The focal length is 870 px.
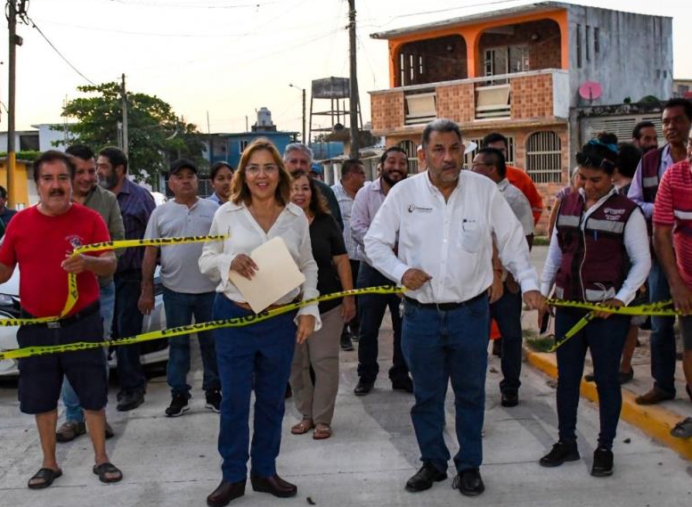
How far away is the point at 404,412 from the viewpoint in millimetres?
6535

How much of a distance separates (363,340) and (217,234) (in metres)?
2.76

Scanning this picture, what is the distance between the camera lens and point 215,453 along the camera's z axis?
18.7 ft

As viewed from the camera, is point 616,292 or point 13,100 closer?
point 616,292

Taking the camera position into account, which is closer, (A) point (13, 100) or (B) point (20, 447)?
(B) point (20, 447)

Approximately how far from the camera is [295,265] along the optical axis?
4666mm

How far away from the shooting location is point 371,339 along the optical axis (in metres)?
7.30

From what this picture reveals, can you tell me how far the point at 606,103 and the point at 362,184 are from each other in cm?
2259

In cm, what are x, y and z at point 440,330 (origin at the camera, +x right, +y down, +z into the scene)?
(51, 41, 469)

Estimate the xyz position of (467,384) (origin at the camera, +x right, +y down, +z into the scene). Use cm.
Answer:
(66, 72, 477)

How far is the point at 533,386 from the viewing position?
728 cm

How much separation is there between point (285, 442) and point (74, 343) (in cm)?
162

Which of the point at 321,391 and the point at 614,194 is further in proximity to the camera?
the point at 321,391

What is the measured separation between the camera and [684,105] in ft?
19.8

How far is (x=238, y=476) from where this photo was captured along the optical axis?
476cm

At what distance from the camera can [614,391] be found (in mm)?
4994

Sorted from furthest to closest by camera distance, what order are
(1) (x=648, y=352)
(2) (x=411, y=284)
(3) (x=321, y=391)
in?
(1) (x=648, y=352), (3) (x=321, y=391), (2) (x=411, y=284)

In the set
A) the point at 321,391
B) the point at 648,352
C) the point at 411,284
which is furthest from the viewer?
the point at 648,352

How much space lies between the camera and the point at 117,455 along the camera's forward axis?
575 cm

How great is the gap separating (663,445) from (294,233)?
8.83 ft

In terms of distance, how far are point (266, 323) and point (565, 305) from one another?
5.67 ft

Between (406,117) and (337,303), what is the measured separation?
26.5 metres

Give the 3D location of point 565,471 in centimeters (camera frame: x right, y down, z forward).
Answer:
(128, 127, 505)
